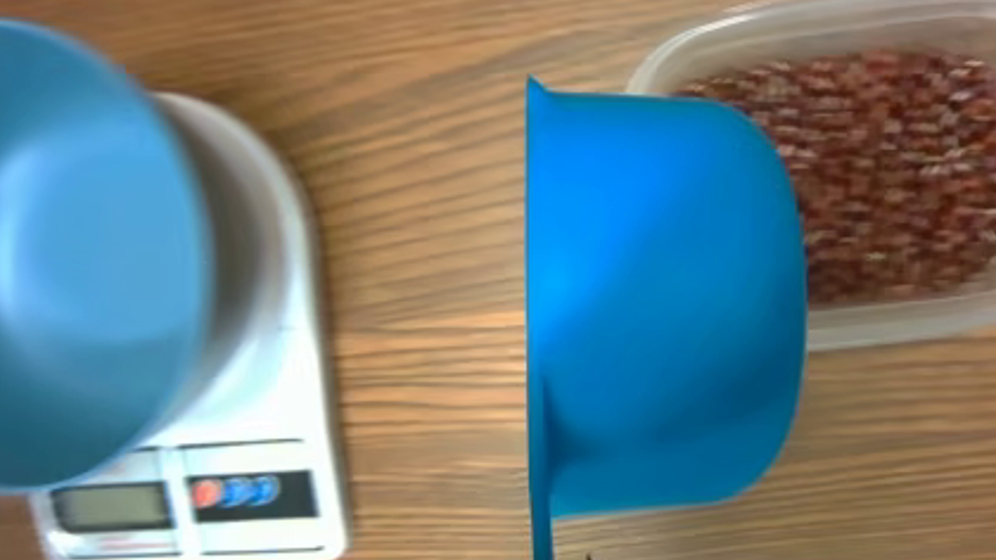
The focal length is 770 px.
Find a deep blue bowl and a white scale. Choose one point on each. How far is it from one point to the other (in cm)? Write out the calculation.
Deep blue bowl: pixel (20, 231), depth ≈ 33.4 cm
White scale: pixel (219, 499), depth ≈ 35.9 cm
Gap across the image ≈ 14.4 cm
Depth gap = 35.9 - 33.4 = 2.5 cm
Straight-line distance = √(gap across the image² + depth gap²) = √(14.4² + 2.5²) = 14.6 cm
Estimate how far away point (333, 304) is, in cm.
36.2
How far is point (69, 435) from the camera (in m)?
0.31
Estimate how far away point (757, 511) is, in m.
0.34
